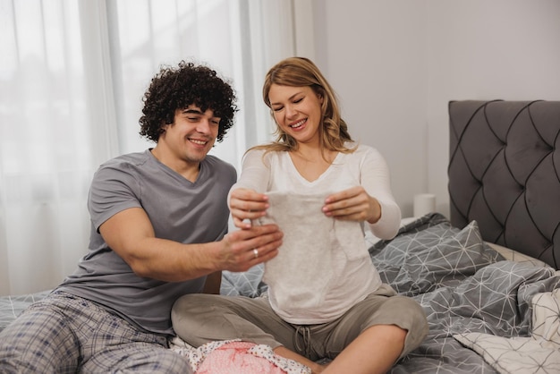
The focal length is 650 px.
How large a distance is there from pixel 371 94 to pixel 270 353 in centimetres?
209

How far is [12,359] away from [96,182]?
1.81 ft

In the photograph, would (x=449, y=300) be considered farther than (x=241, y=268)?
Yes

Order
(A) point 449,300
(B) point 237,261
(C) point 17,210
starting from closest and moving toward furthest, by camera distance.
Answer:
(B) point 237,261 → (A) point 449,300 → (C) point 17,210

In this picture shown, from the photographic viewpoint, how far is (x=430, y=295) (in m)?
2.31

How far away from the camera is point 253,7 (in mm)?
3209

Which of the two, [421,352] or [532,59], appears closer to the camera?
[421,352]

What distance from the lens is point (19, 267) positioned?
9.50ft

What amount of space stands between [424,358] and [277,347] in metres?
0.45

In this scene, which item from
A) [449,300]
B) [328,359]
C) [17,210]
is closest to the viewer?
[328,359]

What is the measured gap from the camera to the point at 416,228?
2.82 m

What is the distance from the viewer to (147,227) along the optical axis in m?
1.80

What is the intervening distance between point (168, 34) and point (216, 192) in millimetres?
1314

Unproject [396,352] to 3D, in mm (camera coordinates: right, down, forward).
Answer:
(304, 432, 1699)

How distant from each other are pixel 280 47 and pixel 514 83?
44.1 inches

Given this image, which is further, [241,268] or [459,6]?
[459,6]

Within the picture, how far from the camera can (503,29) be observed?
284cm

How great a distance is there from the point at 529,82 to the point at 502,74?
19cm

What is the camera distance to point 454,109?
3010 millimetres

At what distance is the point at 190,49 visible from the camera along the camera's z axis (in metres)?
3.10

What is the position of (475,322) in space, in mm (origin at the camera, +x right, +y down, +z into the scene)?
(634, 440, 2119)

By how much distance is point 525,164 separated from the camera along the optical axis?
255cm

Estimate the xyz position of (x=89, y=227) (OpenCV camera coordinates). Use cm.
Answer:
(-87, 19, 299)
